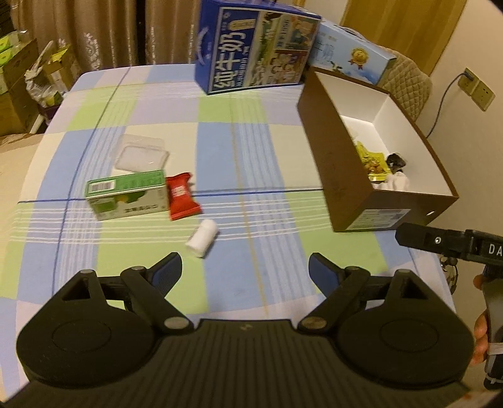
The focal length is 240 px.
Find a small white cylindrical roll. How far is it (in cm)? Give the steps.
Location: (201, 238)
Edges: (193, 253), (214, 221)
Apparent size = √((214 − 193)² + (253 − 221)²) = 38 px
Physical size ≈ 5.0 cm
Distance = focal length × physical size / apparent size = 240 × 5.0 / 38 = 31.6 cm
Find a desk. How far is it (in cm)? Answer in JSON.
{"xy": [219, 132], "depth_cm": 44.0}
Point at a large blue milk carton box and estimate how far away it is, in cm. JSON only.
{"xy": [251, 50], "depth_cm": 45.0}
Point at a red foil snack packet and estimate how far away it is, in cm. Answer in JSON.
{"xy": [181, 195], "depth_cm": 32.6}
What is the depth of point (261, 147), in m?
0.44
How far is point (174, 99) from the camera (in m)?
0.48
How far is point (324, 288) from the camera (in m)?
0.11
